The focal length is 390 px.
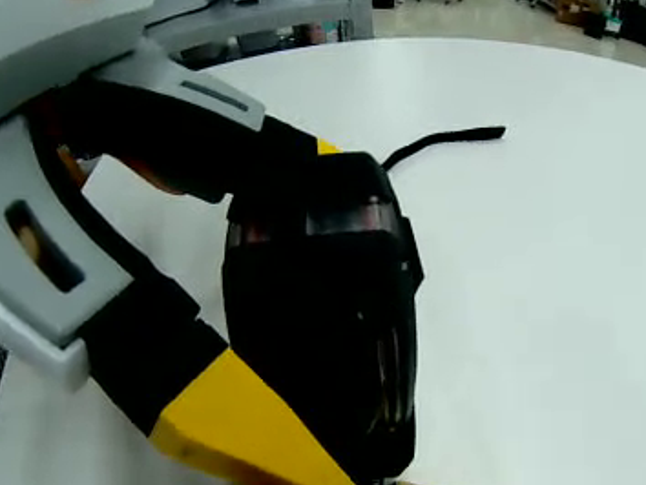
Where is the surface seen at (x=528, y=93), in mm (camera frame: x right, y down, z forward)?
(180, -143, 297)

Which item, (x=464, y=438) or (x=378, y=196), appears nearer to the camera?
(x=378, y=196)

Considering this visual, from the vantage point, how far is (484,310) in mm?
154

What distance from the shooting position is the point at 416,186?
0.705 ft

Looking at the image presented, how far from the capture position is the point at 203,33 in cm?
79.1

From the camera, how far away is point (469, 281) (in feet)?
0.542

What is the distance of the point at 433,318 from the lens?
0.510 feet

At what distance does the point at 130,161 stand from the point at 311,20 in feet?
2.739

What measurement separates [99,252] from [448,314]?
134mm

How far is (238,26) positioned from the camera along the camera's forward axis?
792 mm

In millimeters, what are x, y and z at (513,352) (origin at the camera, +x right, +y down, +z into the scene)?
(78, 43, 138)

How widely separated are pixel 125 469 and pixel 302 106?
0.911 feet

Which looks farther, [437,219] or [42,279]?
[437,219]

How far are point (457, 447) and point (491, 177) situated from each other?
15.9 cm

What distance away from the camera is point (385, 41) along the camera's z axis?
41.4 cm

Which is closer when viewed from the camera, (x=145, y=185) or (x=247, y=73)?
(x=145, y=185)

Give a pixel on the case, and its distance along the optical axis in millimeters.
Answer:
[323,310], 77 millimeters

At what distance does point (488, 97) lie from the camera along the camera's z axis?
0.956ft
